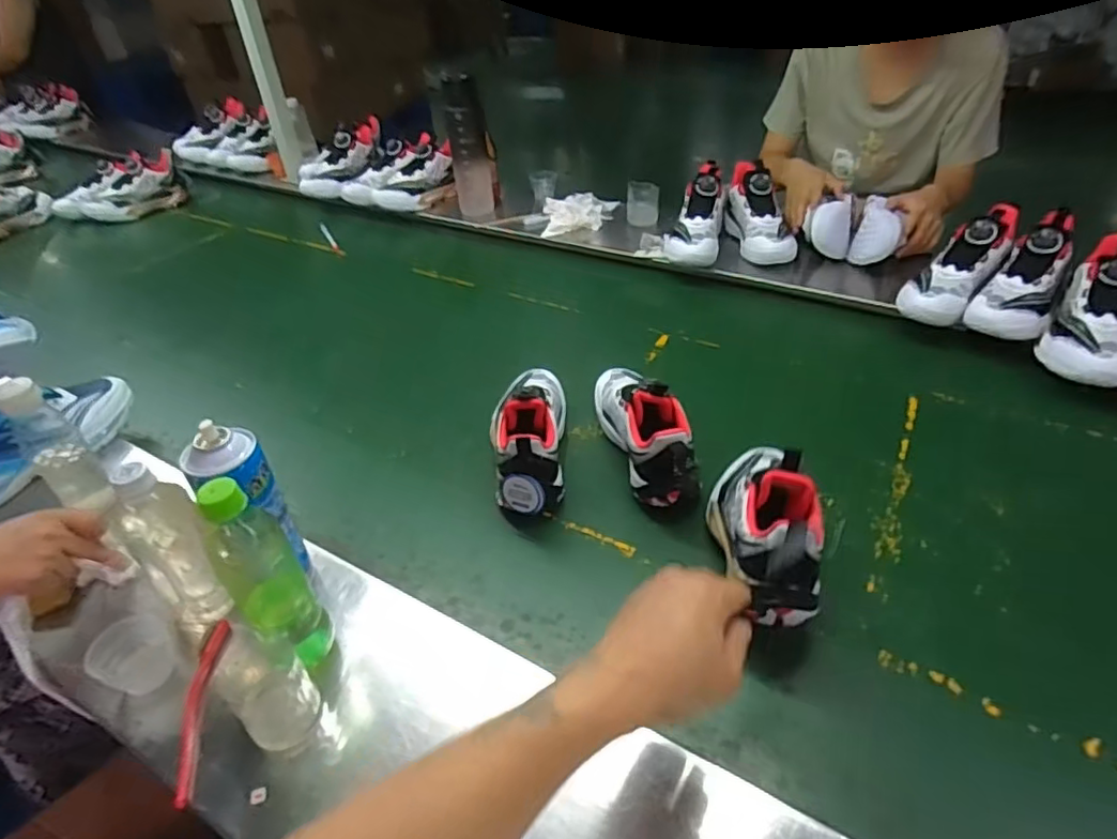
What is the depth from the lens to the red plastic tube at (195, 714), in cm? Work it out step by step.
Edges: (220, 619), (176, 809)
Actual size parallel to the image plane ≈ 17.4 cm
Size in pixels = √((220 - 176)² + (809 - 619)²) = 195 px
Focal length ≈ 650 px
Distance = focal length × actual size / size in pixels = 650 × 17.4 / 195 = 58.0 cm
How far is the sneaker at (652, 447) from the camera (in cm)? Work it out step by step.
Edges: (617, 367), (685, 505)
Actual size parallel to the image plane ≈ 18.9 cm
Size in pixels = √((685 - 617)² + (505 - 367)²) = 154 px
Distance = focal length × actual size / size in pixels = 650 × 18.9 / 154 = 79.8 cm
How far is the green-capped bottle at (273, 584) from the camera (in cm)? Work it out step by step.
Edges: (210, 480), (315, 667)
Actual size parallel to the image plane ≈ 18.3 cm
Size in pixels = √((315 - 210)² + (667 - 480)²) = 214 px
Distance = focal length × actual size / size in pixels = 650 × 18.3 / 214 = 55.6 cm
